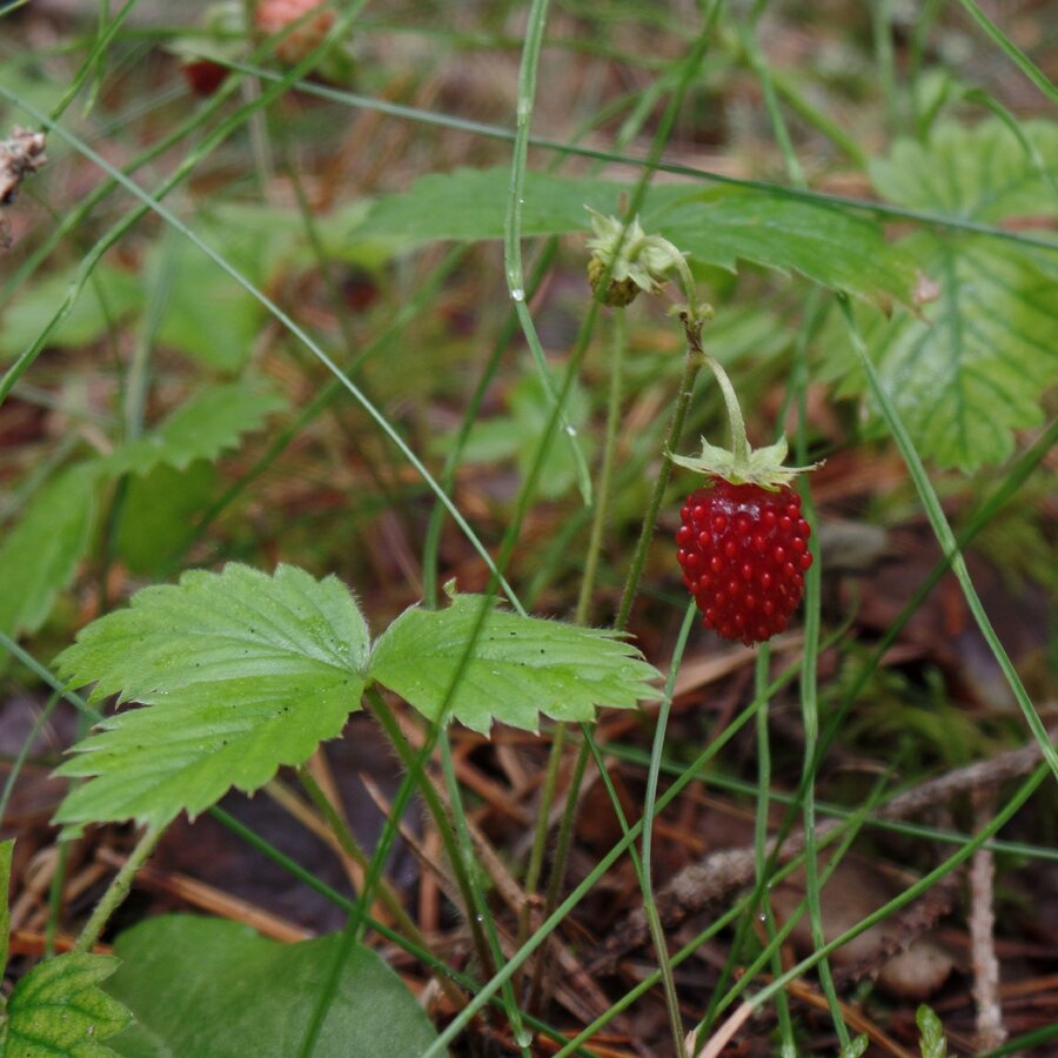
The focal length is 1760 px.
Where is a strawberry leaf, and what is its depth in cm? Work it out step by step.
Position in the image: (663, 214)
Opposite edges: (383, 198), (909, 266)
Apparent size = √((909 - 383)² + (266 - 198)²) = 530 px
Physical size ≈ 4.9 cm
Depth = focal length × physical size / apparent size = 1760 × 4.9 / 530 = 16.3 cm
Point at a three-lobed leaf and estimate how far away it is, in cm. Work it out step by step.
Position in the image: (301, 682)
Opposite edges: (72, 682), (627, 643)
Apparent size = √((627 - 72)² + (682 - 643)²) = 556 px
Physical size ≈ 4.2 cm
Depth = focal length × physical size / apparent size = 1760 × 4.2 / 556 = 13.3 cm
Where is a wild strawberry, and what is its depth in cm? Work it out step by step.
Position in the image: (742, 531)
Opposite edges: (714, 360), (750, 642)
Apparent size = √((750 - 714)² + (642 - 360)²) = 284 px
Physical size ≈ 2.2 cm
Depth = focal length × physical size / apparent size = 1760 × 2.2 / 284 = 13.6 cm
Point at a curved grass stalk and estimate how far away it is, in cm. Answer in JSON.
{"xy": [1000, 651], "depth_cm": 13.5}
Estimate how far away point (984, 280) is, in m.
0.182
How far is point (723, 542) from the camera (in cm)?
13.4
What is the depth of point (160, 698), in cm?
13.0
